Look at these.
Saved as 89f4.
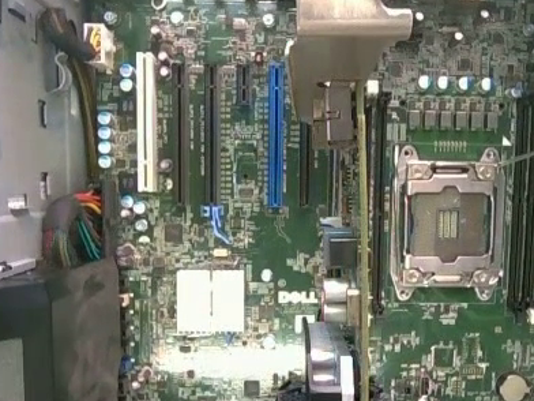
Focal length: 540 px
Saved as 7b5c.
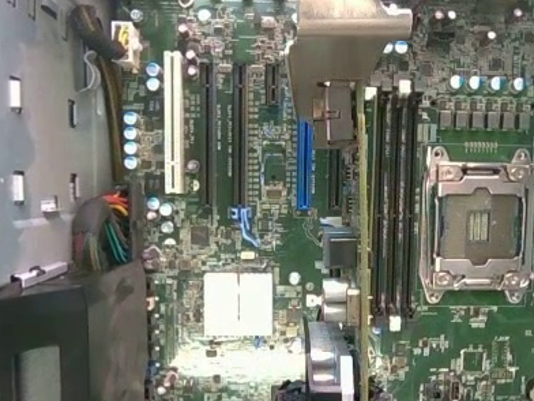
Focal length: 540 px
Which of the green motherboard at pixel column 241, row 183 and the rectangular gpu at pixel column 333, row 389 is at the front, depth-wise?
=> The rectangular gpu
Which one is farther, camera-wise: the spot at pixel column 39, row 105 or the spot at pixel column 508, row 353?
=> The spot at pixel column 508, row 353
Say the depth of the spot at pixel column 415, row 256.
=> ~34.6 centimetres
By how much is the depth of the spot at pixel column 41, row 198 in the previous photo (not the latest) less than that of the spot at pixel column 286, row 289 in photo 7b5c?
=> 5.2 centimetres
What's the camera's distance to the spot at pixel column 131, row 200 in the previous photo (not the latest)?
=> ~35.2 centimetres
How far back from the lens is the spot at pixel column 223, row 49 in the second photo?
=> ~34.8 centimetres
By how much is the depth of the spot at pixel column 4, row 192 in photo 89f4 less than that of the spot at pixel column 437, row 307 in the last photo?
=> 8.8 centimetres
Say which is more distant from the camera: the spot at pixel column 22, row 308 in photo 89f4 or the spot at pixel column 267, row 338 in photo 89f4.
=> The spot at pixel column 267, row 338 in photo 89f4
